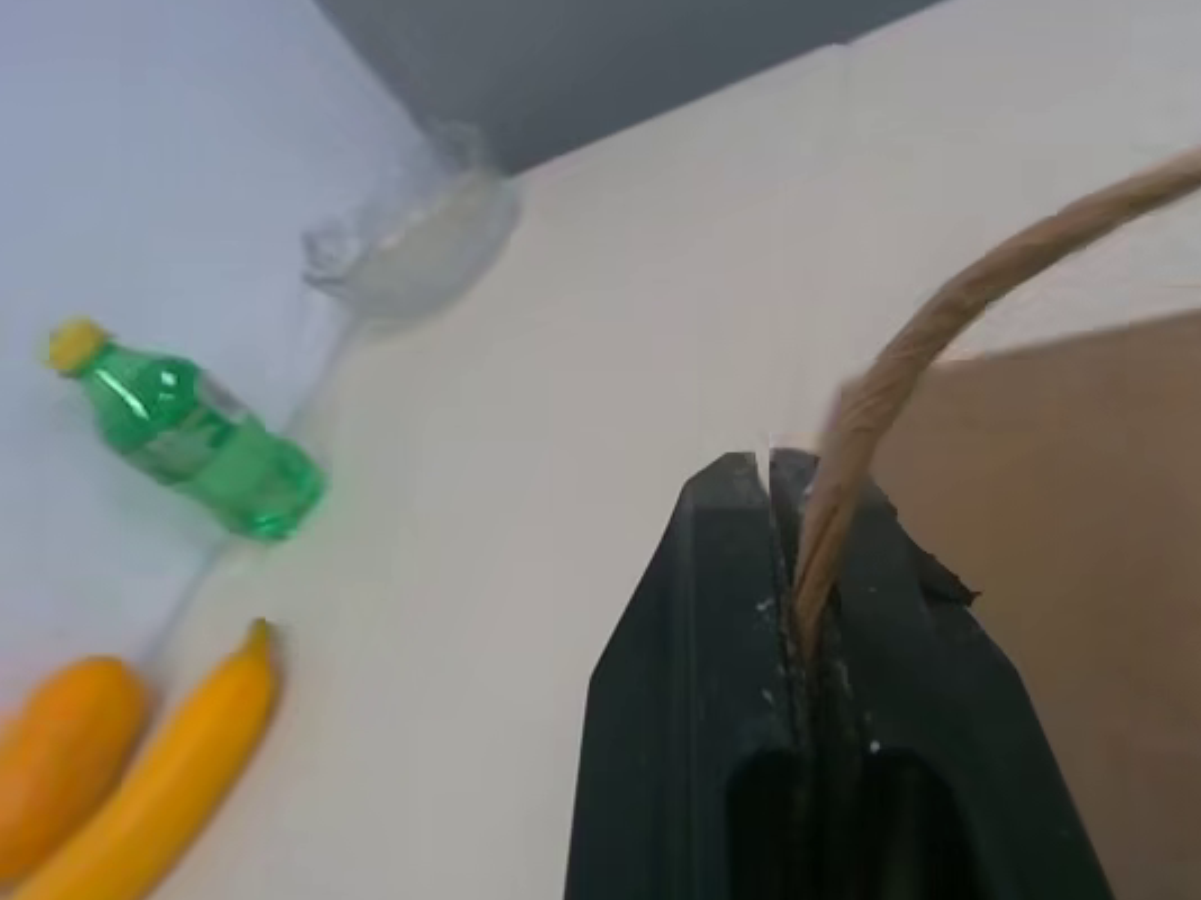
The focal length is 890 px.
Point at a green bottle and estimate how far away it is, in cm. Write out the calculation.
Position in the image: (169, 419)
Edge pixels: (56, 329), (297, 521)
Apparent size = sqrt((297 - 56)**2 + (521 - 329)**2) = 308 px
Physical size ~ 16.0 cm
Depth = focal length * physical size / apparent size = 890 * 16.0 / 308 = 46.2 cm
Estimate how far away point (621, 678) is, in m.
0.07
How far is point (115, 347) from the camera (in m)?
0.46
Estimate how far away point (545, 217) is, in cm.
63.5
